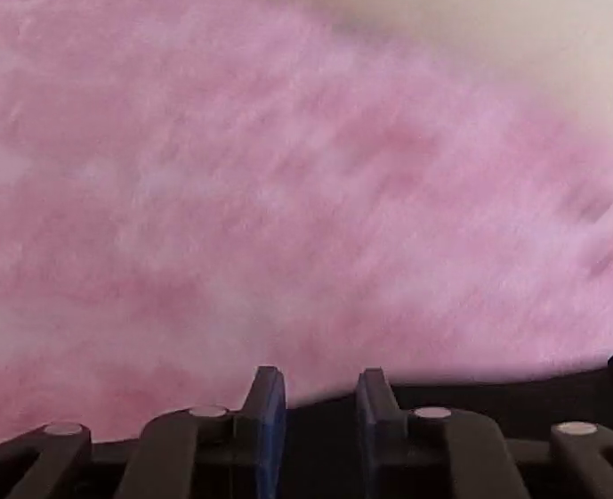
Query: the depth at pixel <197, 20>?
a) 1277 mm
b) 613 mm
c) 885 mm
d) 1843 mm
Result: b) 613 mm
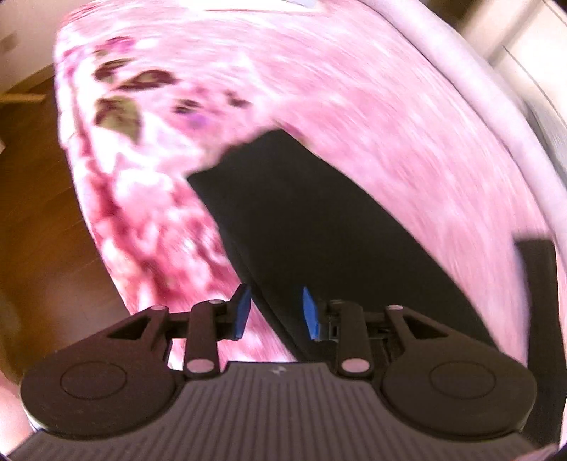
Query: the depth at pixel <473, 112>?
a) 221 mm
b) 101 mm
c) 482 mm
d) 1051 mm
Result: c) 482 mm
